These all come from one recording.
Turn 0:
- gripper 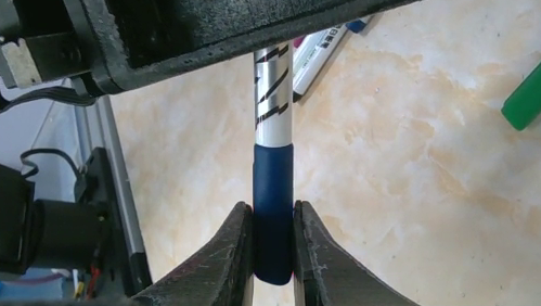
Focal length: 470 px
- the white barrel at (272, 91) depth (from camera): 12.0 centimetres
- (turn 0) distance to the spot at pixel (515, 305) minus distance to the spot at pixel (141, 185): -26.2 centimetres
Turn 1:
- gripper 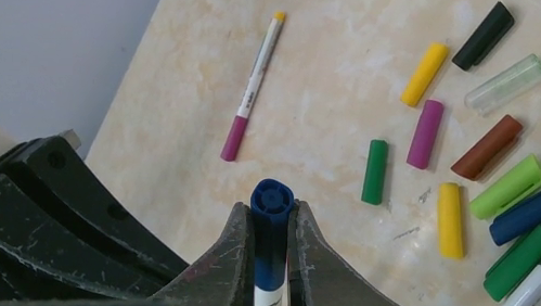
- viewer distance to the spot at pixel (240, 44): 46.6 centimetres
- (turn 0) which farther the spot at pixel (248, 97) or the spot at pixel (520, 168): The spot at pixel (248, 97)
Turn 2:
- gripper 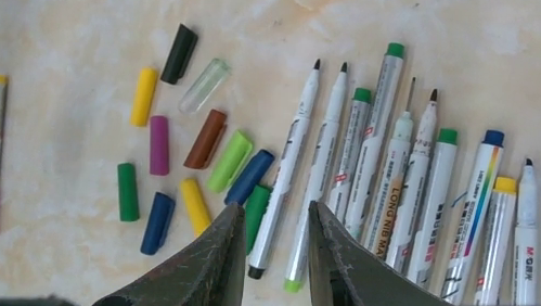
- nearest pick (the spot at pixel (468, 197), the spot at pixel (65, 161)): The spot at pixel (468, 197)
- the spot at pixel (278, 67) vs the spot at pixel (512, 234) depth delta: 7.2 centimetres
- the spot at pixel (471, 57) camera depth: 24.0 centimetres
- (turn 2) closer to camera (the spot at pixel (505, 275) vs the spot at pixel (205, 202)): The spot at pixel (505, 275)
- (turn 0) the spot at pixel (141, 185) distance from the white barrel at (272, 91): 33.8 centimetres
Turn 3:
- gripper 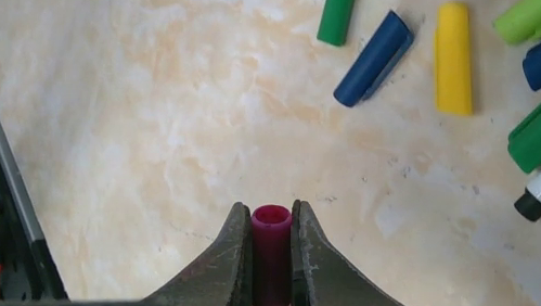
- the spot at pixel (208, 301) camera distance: 7.5 centimetres
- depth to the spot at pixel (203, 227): 26.7 centimetres
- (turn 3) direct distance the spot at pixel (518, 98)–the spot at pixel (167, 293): 13.5 centimetres
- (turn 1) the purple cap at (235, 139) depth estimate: 42.1 centimetres
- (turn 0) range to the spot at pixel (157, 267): 38.3 centimetres
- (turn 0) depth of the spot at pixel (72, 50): 10.2 centimetres
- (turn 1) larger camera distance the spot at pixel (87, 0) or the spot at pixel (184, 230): The spot at pixel (87, 0)
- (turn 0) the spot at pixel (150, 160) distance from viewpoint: 43.1 centimetres
